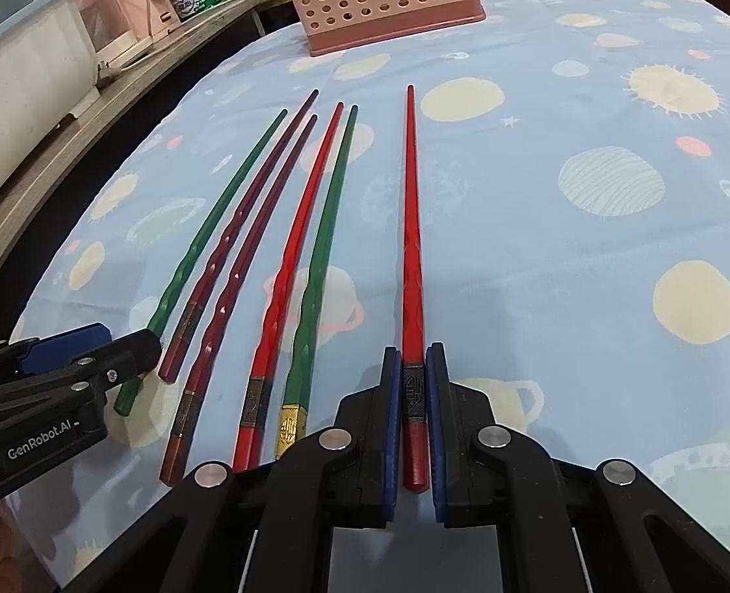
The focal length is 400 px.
| farther target (pixel (151, 44), pixel (363, 353)) | Pixel (151, 44) |
| less depth (pixel (515, 427) vs the red chopstick at (412, 240)) | Pixel (515, 427) |
| pixel (249, 136) depth from viewpoint | 0.282m |
| depth to pixel (127, 209) | 0.289m |
| depth of pixel (681, 27) | 0.210m |
| measured depth of pixel (701, 251) | 0.111m |
| pixel (515, 427) / pixel (701, 251) distance | 0.098m |
